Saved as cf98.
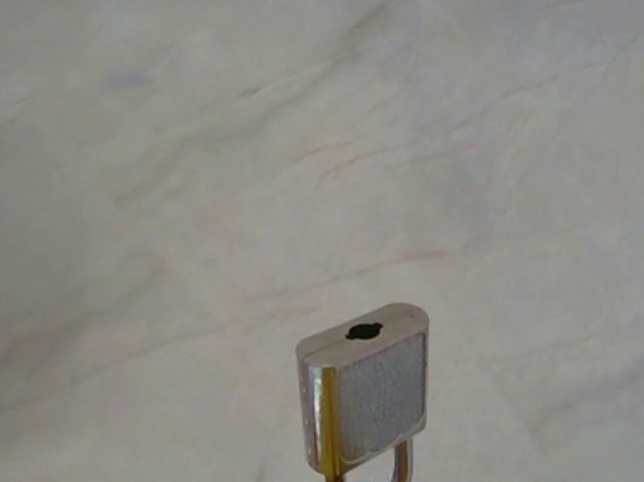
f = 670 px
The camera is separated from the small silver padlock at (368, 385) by 3.5 in.
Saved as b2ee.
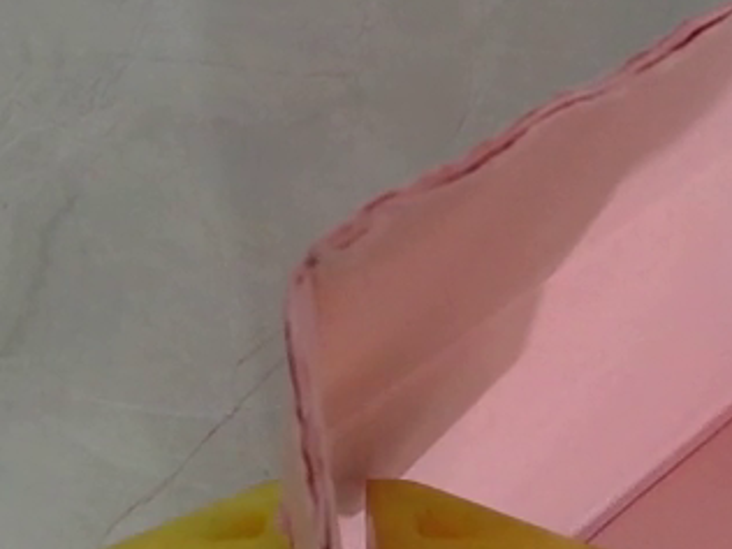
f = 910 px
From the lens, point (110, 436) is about 8.0 in away.
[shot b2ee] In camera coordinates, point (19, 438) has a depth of 7.8 in.
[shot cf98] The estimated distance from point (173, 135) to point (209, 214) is 1.0 in.
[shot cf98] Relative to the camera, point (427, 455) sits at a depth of 7.8 in.
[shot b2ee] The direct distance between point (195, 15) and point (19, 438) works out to 4.5 in.
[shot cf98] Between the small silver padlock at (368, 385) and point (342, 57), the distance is 4.8 in.
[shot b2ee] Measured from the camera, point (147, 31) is 9.0 in away.
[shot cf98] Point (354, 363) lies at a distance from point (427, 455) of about 4.9 in.
